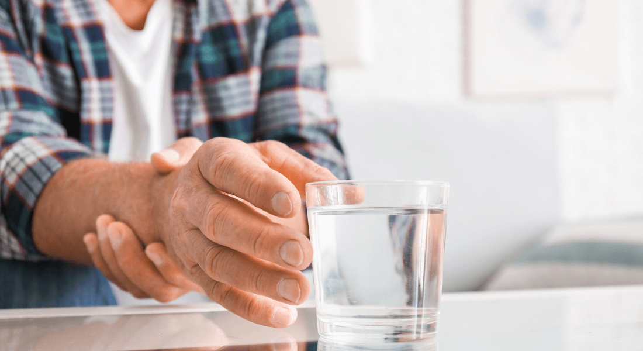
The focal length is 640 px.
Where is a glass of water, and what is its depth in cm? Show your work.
Location: (377, 259)
Edge pixels: (377, 182), (378, 343)
Apparent size = sqrt((378 - 377)**2 + (343 - 182)**2) = 161 px
Real size ~ 9.3 cm
Depth = focal length * real size / apparent size = 640 * 9.3 / 161 = 37.0 cm
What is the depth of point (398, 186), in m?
0.362
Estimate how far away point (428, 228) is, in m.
0.377
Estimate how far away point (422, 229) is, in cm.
37.3
